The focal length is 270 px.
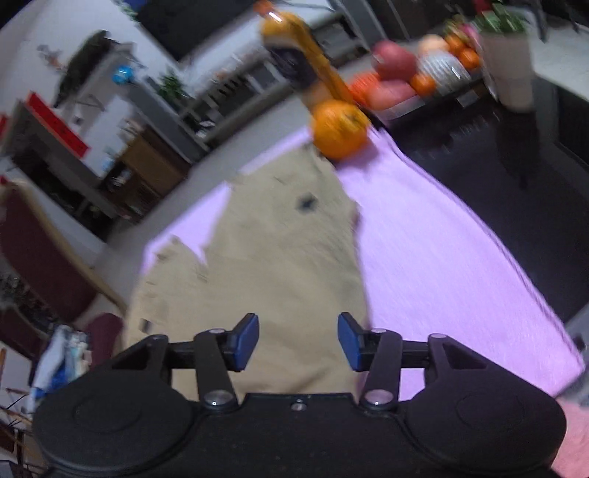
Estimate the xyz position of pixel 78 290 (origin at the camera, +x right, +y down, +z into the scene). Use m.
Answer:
(-0.598, 0.097, 0.560)

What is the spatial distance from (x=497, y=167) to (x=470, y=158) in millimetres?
43

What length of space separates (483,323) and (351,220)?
0.19 m

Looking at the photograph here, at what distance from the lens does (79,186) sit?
2944mm

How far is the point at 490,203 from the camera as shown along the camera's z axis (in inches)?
9.91

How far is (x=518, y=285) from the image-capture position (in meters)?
0.19

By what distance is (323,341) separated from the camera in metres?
0.26

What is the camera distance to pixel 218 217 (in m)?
0.53

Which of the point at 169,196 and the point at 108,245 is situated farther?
the point at 108,245

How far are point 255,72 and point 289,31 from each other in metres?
1.87

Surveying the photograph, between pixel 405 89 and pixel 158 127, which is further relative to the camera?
pixel 158 127

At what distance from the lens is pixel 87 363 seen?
0.47 meters

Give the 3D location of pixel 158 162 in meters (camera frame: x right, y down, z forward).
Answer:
(-1.221, -0.798, 2.058)

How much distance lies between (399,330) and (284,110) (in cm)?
208.4

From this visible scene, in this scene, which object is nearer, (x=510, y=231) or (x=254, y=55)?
(x=510, y=231)

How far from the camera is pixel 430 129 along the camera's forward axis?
37.5 centimetres

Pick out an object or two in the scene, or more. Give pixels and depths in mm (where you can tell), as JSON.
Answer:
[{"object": "dark table", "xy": [479, 166], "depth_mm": 285}, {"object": "white pot", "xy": [508, 66]}, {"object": "fruit tray", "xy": [398, 74], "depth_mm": 371}, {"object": "orange gourd-shaped ornament", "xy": [339, 129], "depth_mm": 369}]

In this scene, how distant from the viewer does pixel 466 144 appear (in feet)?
1.03
